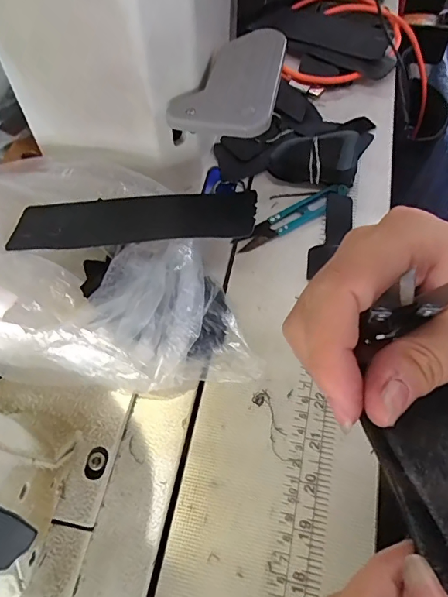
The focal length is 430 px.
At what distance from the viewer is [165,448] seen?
27.3 centimetres

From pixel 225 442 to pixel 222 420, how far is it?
0.014 meters

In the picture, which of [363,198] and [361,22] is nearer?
[363,198]

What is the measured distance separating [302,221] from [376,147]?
11.1 centimetres

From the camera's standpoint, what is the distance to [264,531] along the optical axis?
9.71 inches

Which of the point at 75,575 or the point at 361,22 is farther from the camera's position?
the point at 361,22

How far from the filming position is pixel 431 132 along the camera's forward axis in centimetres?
43.7

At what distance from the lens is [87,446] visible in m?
0.266

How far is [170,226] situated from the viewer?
0.301m

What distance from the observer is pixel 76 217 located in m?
0.313

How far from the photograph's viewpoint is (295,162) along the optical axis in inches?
13.86

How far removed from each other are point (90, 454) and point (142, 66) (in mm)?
242

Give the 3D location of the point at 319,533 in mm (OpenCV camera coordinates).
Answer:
(54, 132, 242)

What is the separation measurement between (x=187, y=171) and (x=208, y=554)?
28.0 cm

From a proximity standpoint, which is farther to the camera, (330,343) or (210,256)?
(210,256)

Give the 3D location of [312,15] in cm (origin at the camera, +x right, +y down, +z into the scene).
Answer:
(9.7, -30.9, 46.9)

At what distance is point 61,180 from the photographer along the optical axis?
1.076 ft

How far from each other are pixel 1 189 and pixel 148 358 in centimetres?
17.7

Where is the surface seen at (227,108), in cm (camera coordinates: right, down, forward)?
(0.2, -12.8, 29.0)

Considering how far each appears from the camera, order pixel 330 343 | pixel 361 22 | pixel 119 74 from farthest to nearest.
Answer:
1. pixel 361 22
2. pixel 119 74
3. pixel 330 343

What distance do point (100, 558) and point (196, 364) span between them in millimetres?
124

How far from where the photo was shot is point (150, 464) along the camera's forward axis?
0.882ft

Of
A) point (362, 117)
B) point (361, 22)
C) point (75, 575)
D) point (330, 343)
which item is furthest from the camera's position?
point (361, 22)
